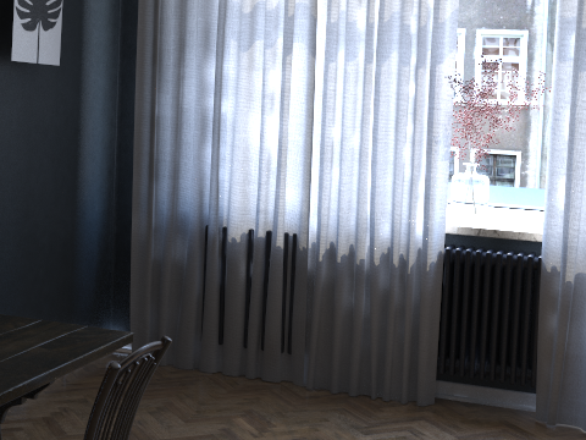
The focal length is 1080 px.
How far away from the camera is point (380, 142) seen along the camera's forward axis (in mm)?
5057

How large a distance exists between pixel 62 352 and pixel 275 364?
8.18ft

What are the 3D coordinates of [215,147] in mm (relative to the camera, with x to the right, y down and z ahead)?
(-385, -360, 5345)

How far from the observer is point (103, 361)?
5.61 m

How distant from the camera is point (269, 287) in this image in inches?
210

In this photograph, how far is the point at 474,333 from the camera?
509cm

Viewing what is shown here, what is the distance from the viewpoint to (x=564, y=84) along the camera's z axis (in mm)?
4807

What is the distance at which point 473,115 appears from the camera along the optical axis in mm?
4988

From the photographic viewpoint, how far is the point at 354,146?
514 centimetres

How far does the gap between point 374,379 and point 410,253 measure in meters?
0.63

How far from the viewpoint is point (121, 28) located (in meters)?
5.64

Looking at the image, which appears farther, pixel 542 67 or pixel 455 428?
pixel 542 67

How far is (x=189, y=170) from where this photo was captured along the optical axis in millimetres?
5446

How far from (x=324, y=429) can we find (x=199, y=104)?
1.70 meters

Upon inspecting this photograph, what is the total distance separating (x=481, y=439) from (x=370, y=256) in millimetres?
963

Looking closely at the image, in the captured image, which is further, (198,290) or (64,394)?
(198,290)

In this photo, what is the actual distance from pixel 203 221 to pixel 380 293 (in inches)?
38.2

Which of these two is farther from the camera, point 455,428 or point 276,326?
point 276,326

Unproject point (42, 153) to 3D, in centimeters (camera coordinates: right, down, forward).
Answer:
(-118, -31, 501)

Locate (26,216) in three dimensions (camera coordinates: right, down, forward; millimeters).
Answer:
(-1228, -13, 4931)

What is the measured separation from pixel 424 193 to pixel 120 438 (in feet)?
8.42
